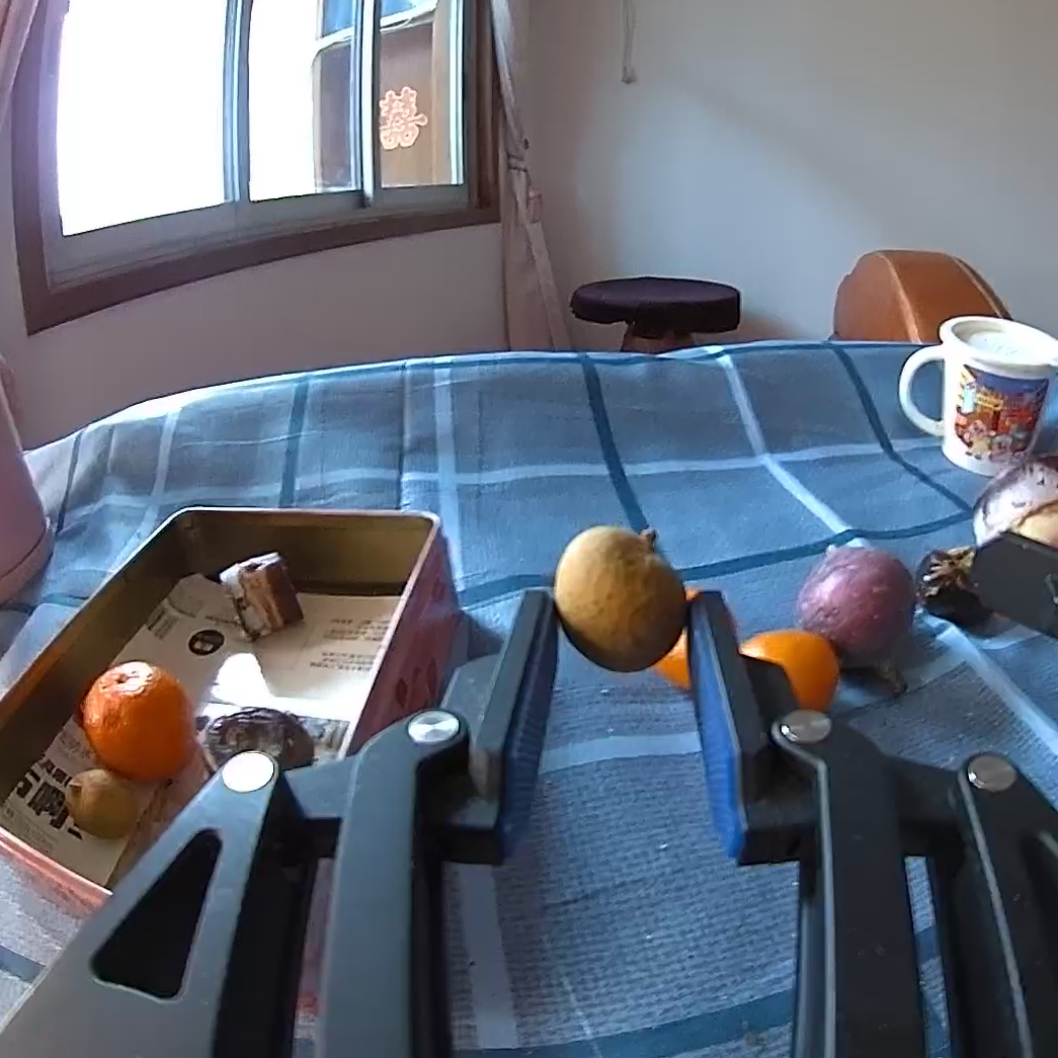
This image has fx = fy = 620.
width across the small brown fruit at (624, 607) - 2.3 centimetres
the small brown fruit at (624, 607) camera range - 11.0 centimetres
